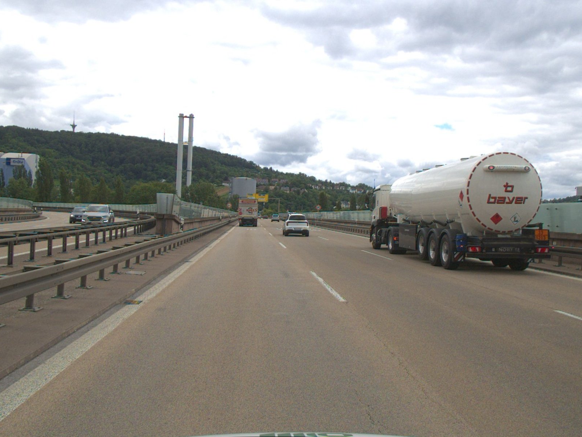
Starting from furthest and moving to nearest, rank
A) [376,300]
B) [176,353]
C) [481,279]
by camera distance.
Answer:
[481,279]
[376,300]
[176,353]

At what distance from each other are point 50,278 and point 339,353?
14.0 ft

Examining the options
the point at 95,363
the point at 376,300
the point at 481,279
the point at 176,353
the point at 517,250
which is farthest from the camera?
the point at 517,250

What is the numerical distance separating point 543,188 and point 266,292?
9.05m

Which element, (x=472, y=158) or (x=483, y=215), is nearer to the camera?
(x=483, y=215)

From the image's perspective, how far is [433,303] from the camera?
10609 millimetres

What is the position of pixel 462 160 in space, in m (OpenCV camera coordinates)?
(5.62, -1.80, 19.33)

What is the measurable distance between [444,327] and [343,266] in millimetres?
9825

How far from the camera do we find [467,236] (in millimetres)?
16970

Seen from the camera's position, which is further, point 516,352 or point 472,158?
point 472,158

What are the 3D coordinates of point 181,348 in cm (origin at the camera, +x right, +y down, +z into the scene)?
(-126, 141, 670)

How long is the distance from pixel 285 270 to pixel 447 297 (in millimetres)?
6066

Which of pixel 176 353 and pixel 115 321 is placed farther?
pixel 115 321

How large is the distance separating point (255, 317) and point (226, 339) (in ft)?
5.25

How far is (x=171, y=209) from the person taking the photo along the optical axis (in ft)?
98.3

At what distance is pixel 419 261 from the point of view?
20761mm

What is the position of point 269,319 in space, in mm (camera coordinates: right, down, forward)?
(-324, 1436, 8809)

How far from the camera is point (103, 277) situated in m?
12.4

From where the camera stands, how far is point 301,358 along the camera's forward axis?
644 centimetres

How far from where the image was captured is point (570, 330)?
327 inches

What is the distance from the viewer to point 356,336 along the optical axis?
764 cm

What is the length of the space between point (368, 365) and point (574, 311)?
5.57 metres

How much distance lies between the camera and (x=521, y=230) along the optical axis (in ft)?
54.1
